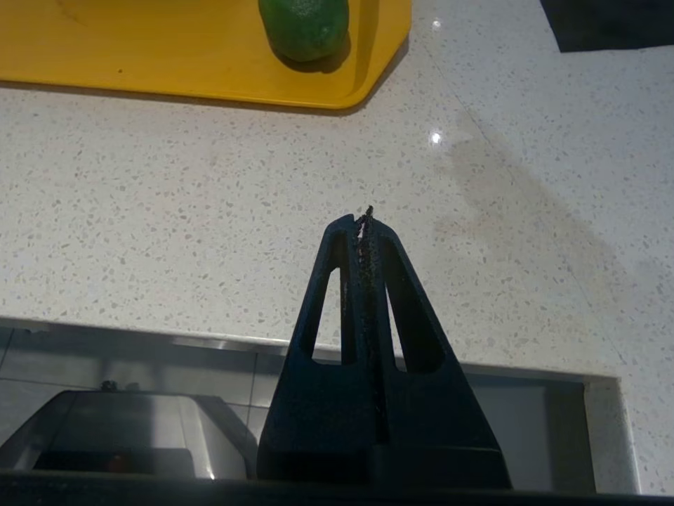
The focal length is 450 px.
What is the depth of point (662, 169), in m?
0.331
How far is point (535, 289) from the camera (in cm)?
29.3
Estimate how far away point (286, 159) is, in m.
0.324
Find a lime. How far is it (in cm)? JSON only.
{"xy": [305, 24], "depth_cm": 29.8}
